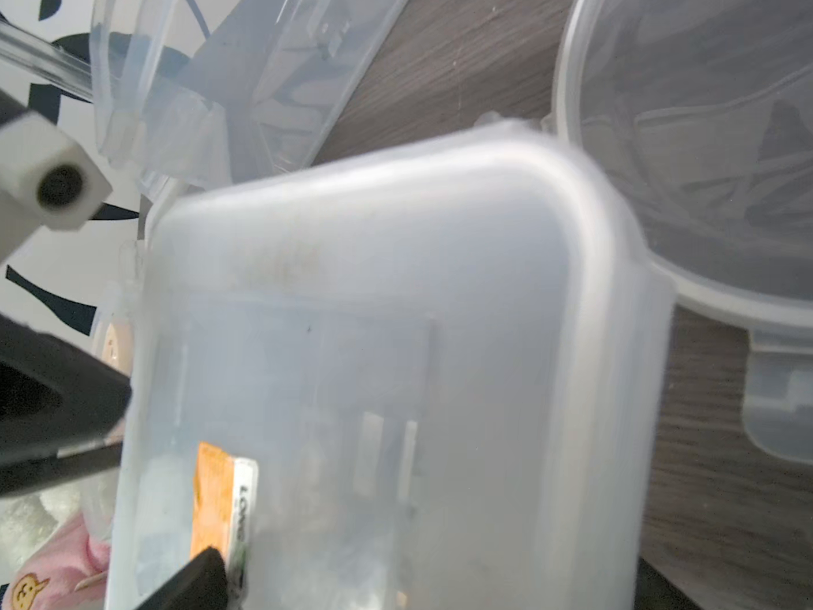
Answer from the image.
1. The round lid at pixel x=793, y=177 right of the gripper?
Yes
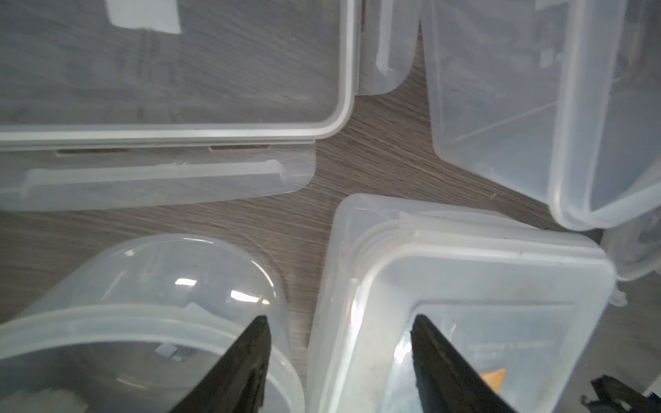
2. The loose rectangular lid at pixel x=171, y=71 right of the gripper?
No
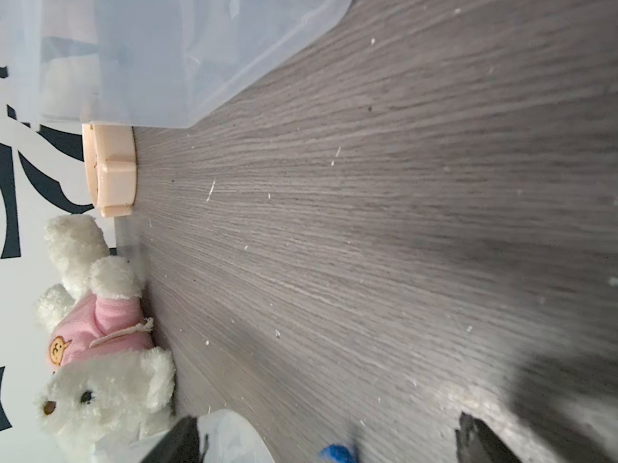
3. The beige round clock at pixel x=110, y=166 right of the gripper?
No
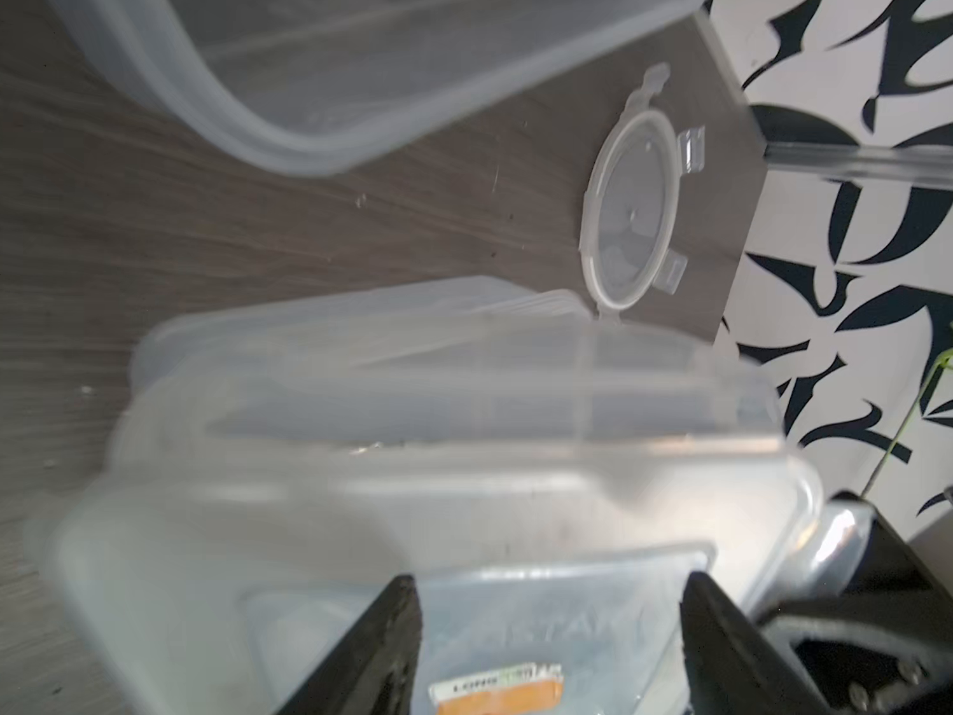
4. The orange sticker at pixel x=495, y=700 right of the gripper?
No
